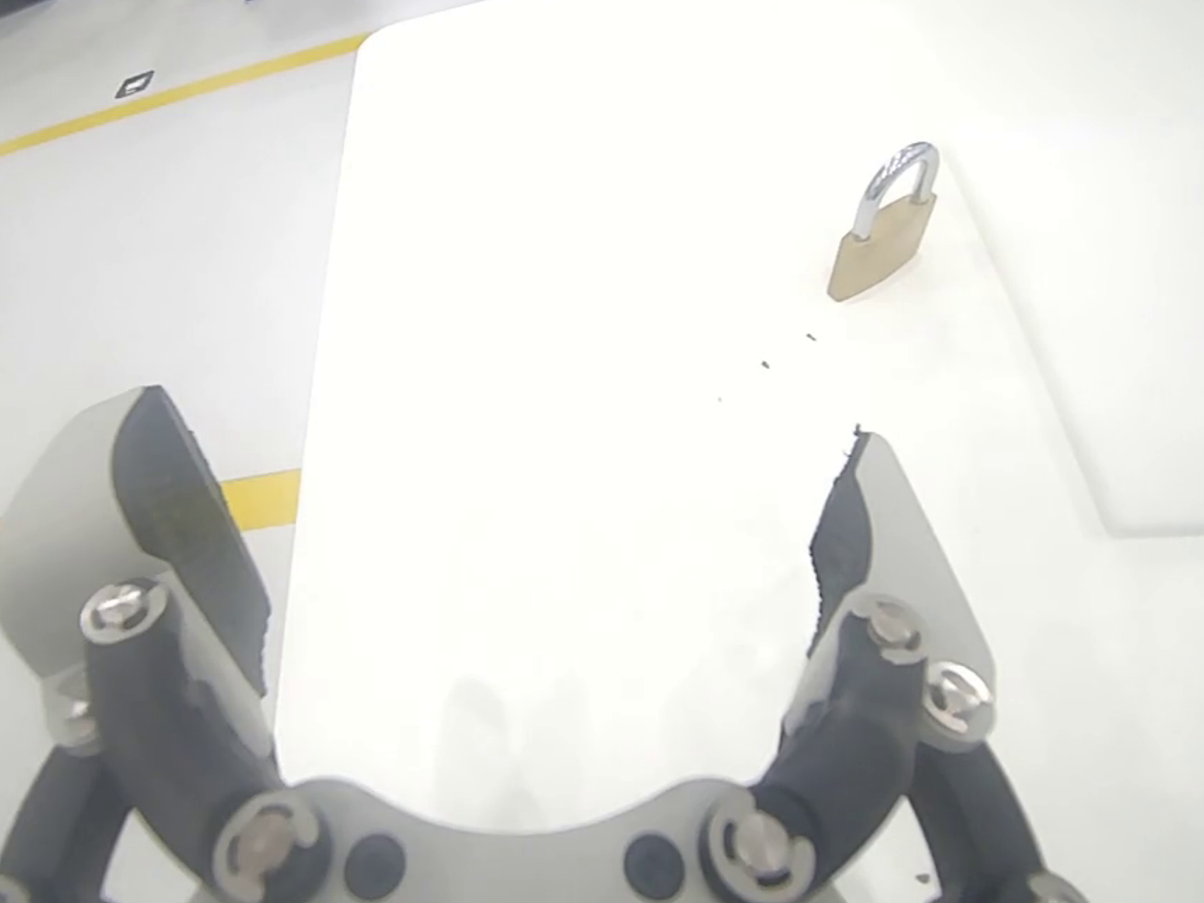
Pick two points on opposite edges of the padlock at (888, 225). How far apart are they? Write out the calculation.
Physical span ≈ 6.3 cm
Edges: (856, 295), (927, 143)
Apparent span = √((927 − 856)² + (295 − 143)²) = 168 px
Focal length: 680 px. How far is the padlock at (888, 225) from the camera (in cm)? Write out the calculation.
Distance from the camera = focal length × physical span ÷ apparent span = 680 × 6.3 ÷ 168 = 25.5 cm
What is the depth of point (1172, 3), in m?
0.340
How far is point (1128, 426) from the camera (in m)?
0.231
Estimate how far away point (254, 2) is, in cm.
253.3
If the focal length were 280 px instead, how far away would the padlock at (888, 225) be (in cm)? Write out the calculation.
Distance from the camera = focal length × physical span ÷ apparent span = 280 × 6.3 ÷ 168 = 10.5 cm
